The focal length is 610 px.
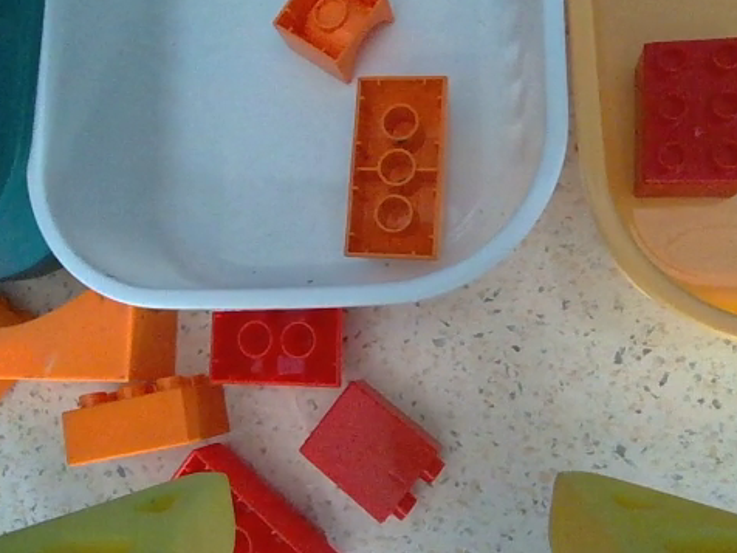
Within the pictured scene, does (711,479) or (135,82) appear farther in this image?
(135,82)

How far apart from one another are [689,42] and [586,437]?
13.5 centimetres

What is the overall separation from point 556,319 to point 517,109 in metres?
0.076

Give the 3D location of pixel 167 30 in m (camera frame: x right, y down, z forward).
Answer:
(-0.083, -0.102, 0.252)

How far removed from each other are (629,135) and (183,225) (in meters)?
0.171

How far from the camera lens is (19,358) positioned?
0.223 metres

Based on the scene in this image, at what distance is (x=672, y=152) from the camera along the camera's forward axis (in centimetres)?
19.0

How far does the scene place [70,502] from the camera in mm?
246

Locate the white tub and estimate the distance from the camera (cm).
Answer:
(194, 194), 24.5 cm

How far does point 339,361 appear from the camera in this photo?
20.5 cm

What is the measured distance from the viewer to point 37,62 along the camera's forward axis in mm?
194

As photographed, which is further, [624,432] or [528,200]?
[624,432]

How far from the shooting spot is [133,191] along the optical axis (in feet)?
0.754

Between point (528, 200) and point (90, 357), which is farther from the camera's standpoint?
point (90, 357)

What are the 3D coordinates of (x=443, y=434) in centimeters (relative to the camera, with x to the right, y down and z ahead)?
(2.7, 5.7, 21.7)

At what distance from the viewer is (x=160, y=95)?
24.7cm

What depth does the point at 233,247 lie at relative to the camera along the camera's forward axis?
0.239 metres

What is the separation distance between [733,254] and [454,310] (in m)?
0.096
